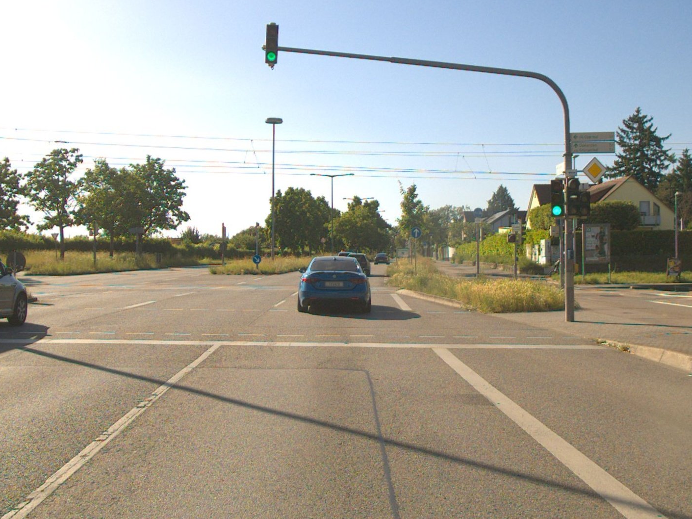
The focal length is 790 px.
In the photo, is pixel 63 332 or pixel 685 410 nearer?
pixel 685 410

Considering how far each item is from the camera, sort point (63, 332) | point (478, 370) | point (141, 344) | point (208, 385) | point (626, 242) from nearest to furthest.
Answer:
point (208, 385) < point (478, 370) < point (141, 344) < point (63, 332) < point (626, 242)

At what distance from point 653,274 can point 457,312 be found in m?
26.2

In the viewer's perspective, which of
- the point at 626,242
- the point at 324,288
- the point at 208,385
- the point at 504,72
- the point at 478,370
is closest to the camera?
the point at 208,385

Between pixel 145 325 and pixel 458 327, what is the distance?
6.32 metres

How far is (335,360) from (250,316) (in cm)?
742

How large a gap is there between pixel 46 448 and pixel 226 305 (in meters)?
15.7

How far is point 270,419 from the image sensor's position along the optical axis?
7.13 m

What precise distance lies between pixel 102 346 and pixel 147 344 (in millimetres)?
706

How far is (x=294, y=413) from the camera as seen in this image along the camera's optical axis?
7.43m

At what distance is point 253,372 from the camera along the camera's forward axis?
9.97 m

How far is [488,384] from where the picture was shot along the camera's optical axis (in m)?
9.30

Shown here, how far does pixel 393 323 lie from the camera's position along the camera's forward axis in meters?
16.9

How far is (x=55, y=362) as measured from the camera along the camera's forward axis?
10.5 metres

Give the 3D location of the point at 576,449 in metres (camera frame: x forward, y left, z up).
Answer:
(6.17, -1.79, -1.41)

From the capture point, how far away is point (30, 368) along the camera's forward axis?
32.6ft

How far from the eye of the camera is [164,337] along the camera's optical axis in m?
13.7

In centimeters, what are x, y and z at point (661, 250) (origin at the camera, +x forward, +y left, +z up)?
(5141, -2041, 56)

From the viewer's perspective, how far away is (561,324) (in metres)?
17.1

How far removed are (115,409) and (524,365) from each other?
5907mm

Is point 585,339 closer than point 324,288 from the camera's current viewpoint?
Yes

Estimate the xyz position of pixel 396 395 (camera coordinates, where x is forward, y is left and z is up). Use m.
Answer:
(8.53, -0.54, -1.39)

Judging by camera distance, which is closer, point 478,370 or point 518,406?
point 518,406
